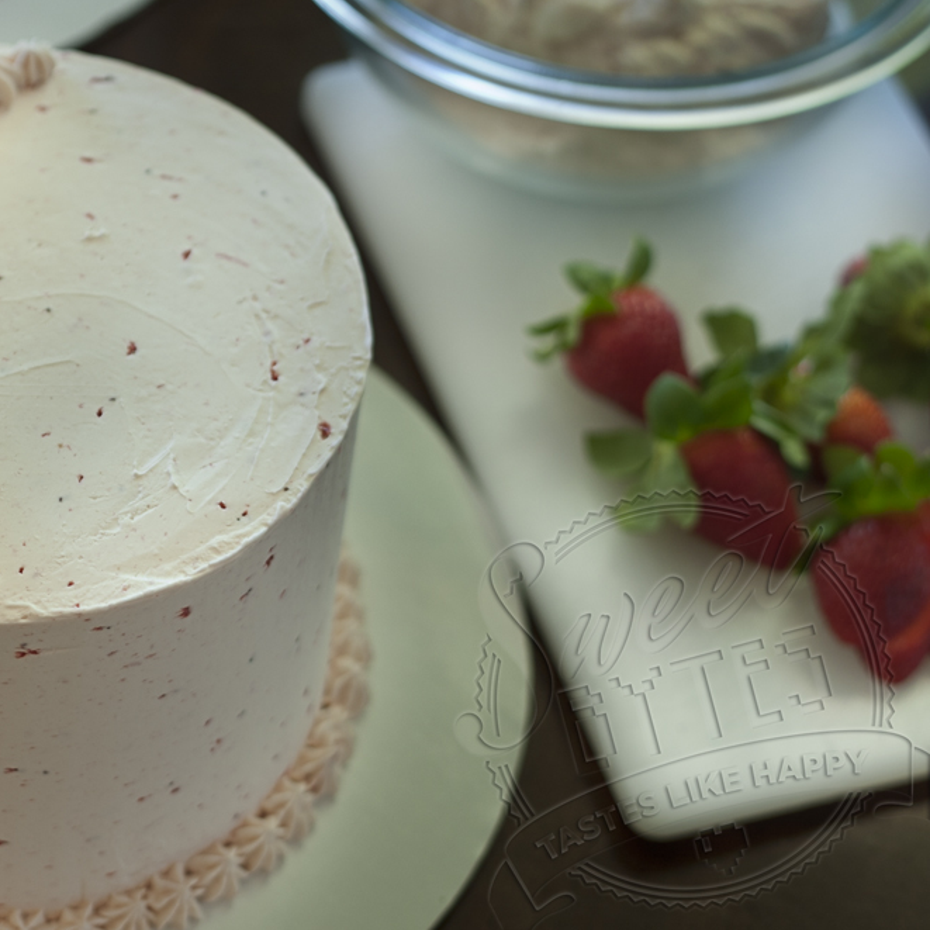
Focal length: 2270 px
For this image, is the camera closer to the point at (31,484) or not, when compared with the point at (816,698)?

Yes.

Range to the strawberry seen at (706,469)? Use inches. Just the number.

20.7

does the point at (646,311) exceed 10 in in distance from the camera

Yes.

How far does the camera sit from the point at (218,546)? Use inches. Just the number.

16.2

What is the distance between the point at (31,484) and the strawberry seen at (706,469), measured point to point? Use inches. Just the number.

7.2

